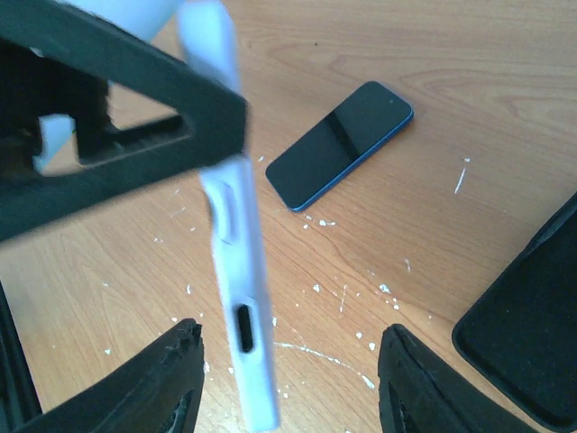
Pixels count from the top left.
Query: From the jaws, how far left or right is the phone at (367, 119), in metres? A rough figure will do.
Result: Right: 0.07 metres.
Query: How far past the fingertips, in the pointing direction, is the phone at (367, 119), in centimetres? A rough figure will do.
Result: 27 centimetres.
